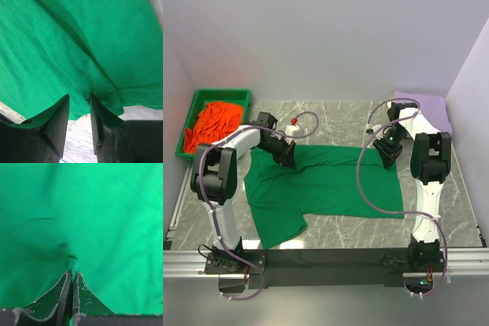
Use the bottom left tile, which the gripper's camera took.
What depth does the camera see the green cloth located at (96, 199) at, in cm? 20.4 centimeters.
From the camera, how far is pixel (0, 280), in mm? 168 millimeters.
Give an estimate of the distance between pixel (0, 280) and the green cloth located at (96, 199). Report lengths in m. 0.124 meters.
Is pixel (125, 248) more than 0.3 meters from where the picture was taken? No.
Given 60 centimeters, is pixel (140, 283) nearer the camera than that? Yes.
